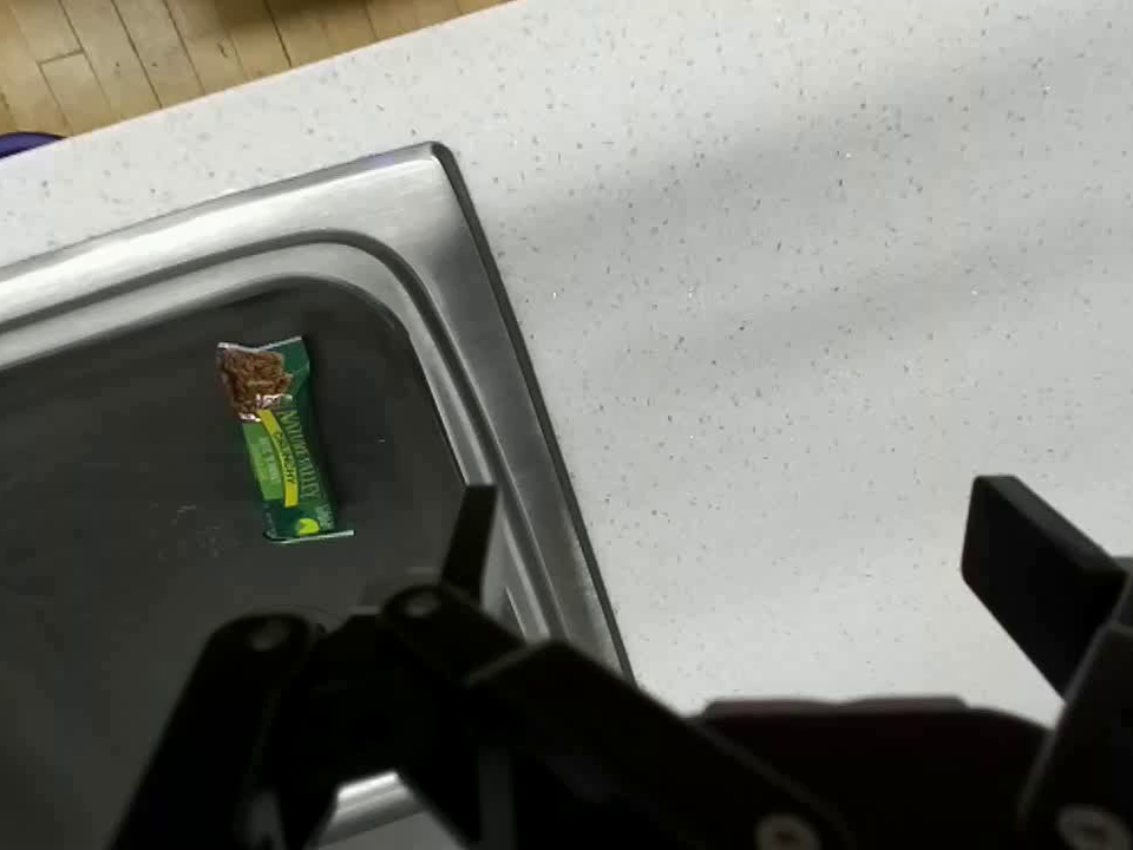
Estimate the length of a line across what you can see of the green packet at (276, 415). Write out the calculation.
Actual size ≈ 13.0 cm
Edges: (260, 346), (305, 538)
Size in the image = √((305 − 260)² + (538 − 346)²) = 197 px
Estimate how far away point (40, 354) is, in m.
0.382
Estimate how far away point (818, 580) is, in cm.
49.4
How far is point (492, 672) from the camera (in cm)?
9.5
